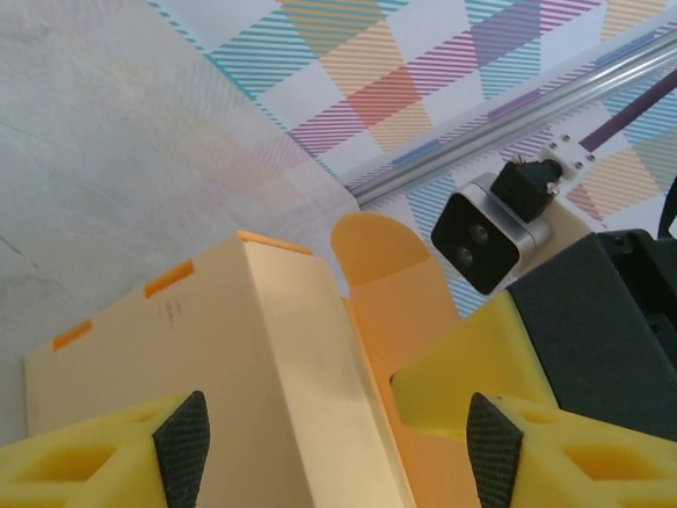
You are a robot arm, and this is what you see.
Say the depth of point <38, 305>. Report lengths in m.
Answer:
0.170 m
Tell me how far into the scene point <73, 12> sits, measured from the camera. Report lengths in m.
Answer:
0.265 m
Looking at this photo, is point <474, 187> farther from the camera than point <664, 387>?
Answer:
yes
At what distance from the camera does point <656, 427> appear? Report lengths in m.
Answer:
0.097 m
